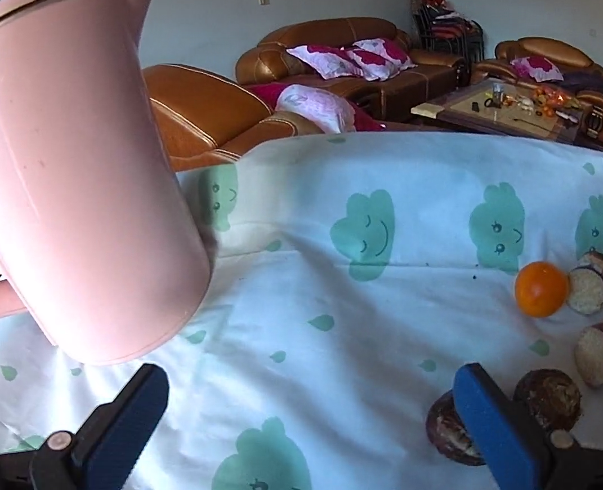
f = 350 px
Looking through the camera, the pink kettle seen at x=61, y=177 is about 130 millimetres away.
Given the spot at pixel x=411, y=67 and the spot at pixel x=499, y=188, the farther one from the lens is the spot at pixel x=411, y=67.
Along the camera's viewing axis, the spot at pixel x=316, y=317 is 189 millimetres out.
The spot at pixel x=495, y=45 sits 3145 millimetres from the camera.
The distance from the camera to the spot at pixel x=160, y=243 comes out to 190 millimetres.
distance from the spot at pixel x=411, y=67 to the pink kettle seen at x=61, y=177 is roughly 3163 millimetres
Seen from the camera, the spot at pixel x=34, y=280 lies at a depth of 148 millimetres.
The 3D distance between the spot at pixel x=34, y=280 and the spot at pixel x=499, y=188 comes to 296 millimetres.
